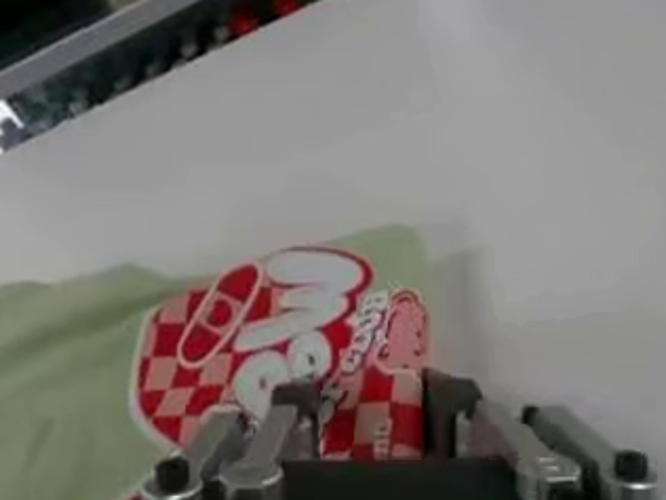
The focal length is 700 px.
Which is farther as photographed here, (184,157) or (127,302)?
(184,157)

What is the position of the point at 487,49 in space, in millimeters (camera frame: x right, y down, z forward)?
(83, -107, 369)

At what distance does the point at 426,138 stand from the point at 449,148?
18 mm

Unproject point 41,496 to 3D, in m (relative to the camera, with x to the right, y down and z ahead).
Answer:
(-0.118, 0.100, 0.285)

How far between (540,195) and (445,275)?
52 millimetres

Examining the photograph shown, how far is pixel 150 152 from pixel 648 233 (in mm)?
338

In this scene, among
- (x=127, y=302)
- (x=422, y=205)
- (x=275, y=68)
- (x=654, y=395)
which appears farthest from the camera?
(x=275, y=68)

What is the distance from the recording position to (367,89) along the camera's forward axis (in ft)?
1.311

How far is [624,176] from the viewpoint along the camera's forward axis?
0.264 metres

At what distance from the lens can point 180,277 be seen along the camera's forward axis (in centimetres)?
35.5

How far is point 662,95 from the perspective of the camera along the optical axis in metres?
0.285

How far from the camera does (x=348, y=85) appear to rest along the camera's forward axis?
0.414 m

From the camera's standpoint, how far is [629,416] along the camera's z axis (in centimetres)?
20.0

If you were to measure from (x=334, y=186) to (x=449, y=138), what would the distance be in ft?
0.205

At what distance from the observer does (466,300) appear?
260mm

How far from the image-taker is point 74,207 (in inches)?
18.59

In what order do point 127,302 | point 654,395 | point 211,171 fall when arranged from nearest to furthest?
point 654,395, point 127,302, point 211,171

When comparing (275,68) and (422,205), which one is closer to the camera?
(422,205)

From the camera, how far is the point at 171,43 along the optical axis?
1311 millimetres

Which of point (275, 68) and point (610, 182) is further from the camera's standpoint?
point (275, 68)

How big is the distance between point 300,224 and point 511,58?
13.8 cm

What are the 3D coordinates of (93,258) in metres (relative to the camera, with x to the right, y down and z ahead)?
(-0.141, 0.005, 0.414)

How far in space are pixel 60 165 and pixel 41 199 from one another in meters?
0.037
